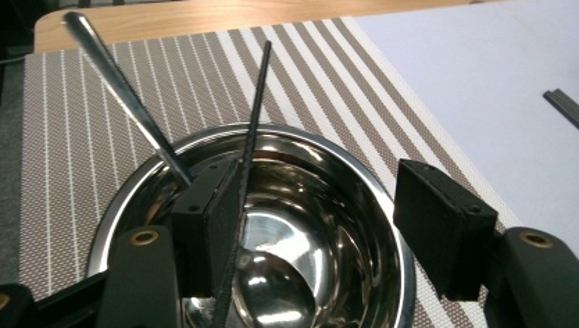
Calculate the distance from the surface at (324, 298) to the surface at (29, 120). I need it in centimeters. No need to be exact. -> 23 centimeters
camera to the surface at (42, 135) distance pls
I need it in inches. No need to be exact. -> 8 inches
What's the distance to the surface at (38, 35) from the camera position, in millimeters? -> 278 millimeters
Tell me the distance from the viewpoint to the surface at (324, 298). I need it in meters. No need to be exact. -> 0.16 meters
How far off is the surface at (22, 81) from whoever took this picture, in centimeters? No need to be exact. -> 105 centimeters
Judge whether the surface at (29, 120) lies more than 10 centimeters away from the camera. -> Yep
